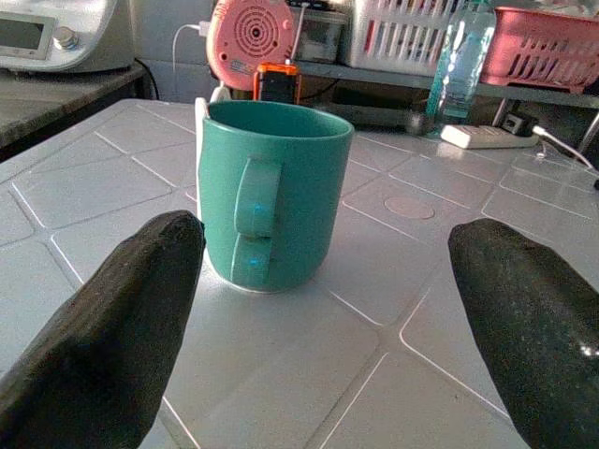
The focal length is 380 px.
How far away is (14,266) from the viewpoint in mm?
212

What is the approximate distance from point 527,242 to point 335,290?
0.156 metres

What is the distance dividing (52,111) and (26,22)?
10.69 inches

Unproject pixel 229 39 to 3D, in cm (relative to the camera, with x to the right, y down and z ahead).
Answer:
(-10.7, -26.9, 56.7)

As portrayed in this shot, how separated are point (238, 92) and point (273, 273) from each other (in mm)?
502

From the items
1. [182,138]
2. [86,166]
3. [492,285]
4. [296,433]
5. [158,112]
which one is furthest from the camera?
[158,112]

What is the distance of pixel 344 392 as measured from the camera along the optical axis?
0.164 metres

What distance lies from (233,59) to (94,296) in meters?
0.583

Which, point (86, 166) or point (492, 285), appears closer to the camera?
point (492, 285)

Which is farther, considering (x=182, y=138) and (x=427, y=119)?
(x=427, y=119)

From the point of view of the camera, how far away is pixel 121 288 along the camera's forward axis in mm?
62

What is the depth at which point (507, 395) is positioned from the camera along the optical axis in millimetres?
75

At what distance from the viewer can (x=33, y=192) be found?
296mm

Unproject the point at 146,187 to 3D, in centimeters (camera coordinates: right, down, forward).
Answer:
(-13.4, -2.6, 32.6)

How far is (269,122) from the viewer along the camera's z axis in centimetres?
23.4

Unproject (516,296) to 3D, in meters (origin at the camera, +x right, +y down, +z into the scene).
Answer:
(0.041, 0.015, 0.072)

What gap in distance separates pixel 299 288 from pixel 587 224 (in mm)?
319

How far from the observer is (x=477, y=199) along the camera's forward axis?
39.5 centimetres

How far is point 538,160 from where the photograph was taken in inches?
22.59

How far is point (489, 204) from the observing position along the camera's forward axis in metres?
0.385

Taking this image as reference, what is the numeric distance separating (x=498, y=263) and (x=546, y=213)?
0.367 meters

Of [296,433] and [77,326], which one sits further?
[296,433]

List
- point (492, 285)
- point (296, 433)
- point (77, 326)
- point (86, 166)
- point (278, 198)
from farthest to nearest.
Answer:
1. point (86, 166)
2. point (278, 198)
3. point (296, 433)
4. point (492, 285)
5. point (77, 326)
